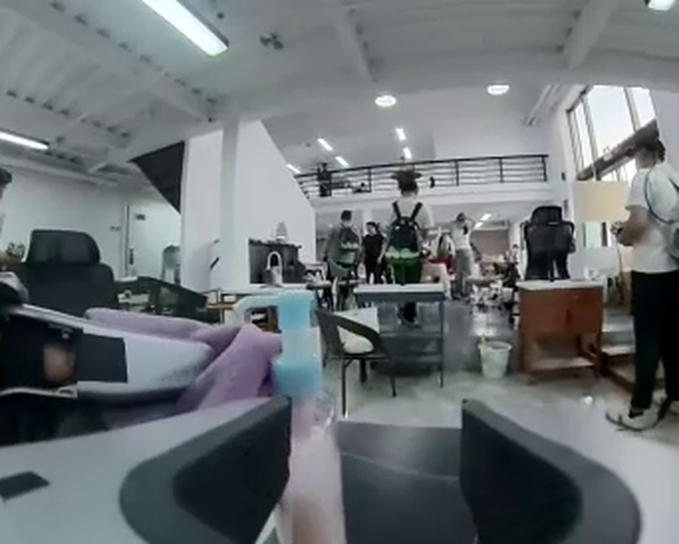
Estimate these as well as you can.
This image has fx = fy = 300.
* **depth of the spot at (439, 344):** 240 cm
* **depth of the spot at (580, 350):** 195 cm
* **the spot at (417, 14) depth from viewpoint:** 184 cm
